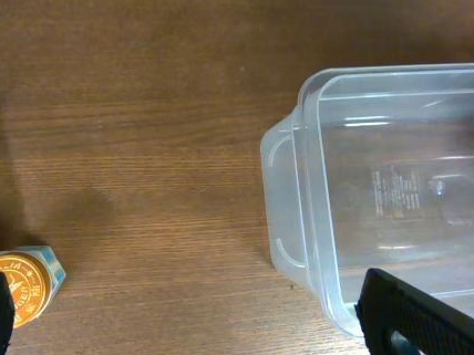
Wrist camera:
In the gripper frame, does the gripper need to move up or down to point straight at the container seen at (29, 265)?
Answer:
down
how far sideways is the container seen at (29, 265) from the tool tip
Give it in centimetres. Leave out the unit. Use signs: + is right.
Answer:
-8.4
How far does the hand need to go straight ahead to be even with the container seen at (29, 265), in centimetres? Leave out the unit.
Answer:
7.5
